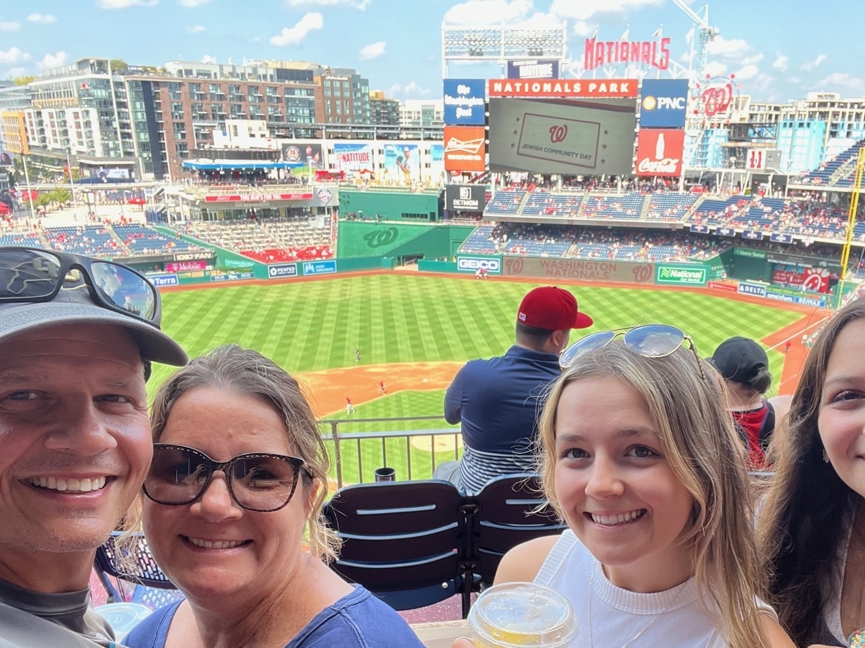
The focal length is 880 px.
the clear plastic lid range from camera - 71.6 centimeters
